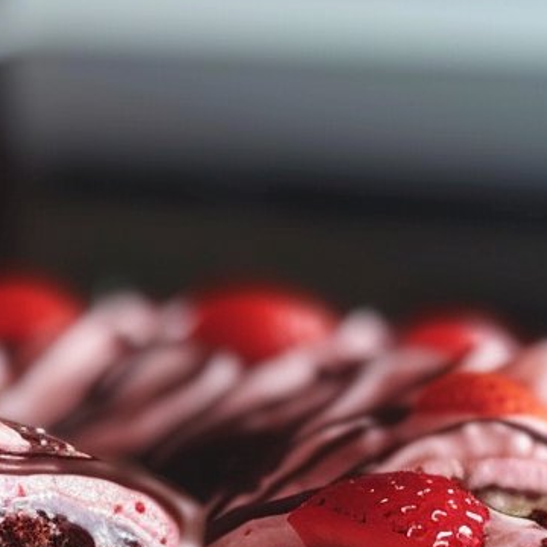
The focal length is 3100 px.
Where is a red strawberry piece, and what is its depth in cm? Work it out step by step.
Location: (394, 521)
Opposite edges: (287, 515), (483, 526)
Span in the image = sqrt((483 - 287)^2 + (526 - 515)^2) = 196 px
Actual span ≈ 3.1 cm
Distance from the camera = focal length * actual span / span in the image = 3100 * 3.1 / 196 = 49.0 cm
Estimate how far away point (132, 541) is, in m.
0.495
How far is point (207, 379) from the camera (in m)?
0.601
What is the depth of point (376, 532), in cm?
49.3
